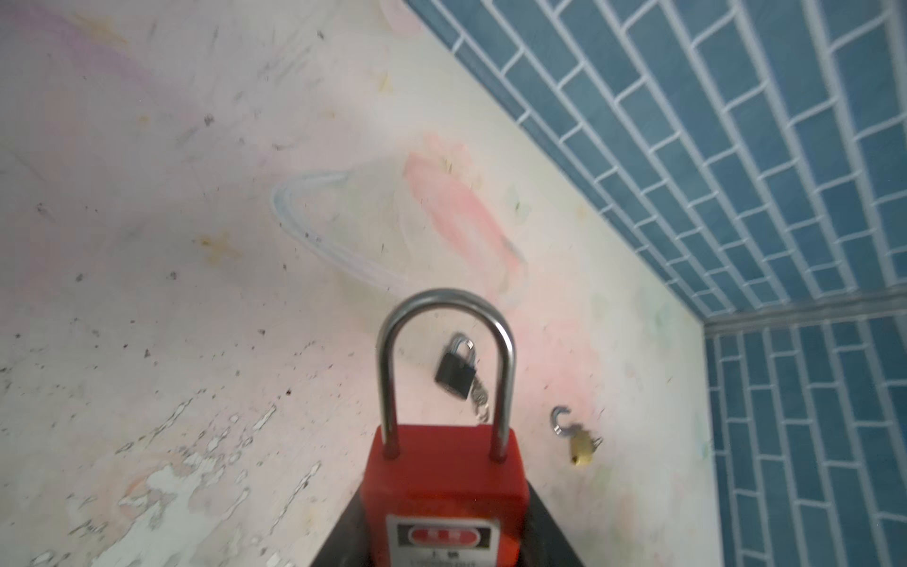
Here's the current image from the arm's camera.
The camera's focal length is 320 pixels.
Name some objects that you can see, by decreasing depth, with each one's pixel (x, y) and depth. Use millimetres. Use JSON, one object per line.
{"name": "brass padlock", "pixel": [583, 446], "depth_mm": 363}
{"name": "black padlock", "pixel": [455, 374], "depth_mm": 279}

